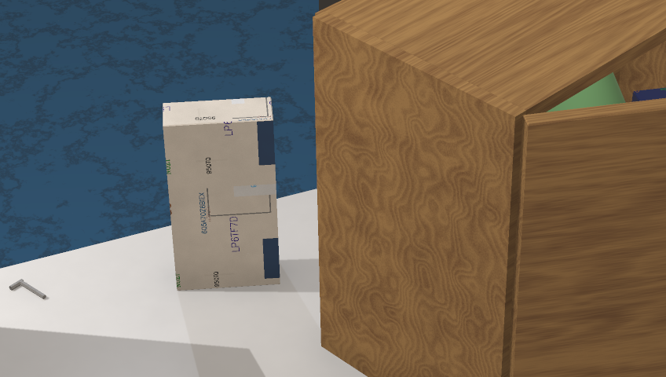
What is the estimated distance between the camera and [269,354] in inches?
58.95

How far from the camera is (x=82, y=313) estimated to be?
1.548 metres

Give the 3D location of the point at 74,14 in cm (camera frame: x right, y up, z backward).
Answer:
(-56.2, 37.8, -371.3)

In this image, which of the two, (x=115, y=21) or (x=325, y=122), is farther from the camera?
(x=115, y=21)

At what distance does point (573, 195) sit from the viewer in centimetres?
123.0

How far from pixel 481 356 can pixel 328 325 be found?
187 millimetres

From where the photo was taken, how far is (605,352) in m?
1.324

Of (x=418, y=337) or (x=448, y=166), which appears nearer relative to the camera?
(x=448, y=166)

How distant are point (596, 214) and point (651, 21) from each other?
6.50 inches

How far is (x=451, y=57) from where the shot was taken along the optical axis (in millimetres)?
1263

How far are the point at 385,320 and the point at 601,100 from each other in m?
0.255

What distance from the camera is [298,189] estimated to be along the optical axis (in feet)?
10.357

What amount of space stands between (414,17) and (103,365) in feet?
1.396

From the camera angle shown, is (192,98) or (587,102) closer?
(587,102)

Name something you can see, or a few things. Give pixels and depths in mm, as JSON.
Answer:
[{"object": "hex key", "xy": [27, 287], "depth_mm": 1575}]

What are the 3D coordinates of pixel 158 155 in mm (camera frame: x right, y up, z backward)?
(-333, 64, -3258)

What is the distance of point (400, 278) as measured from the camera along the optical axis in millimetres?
1376

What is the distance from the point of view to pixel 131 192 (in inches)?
124.36
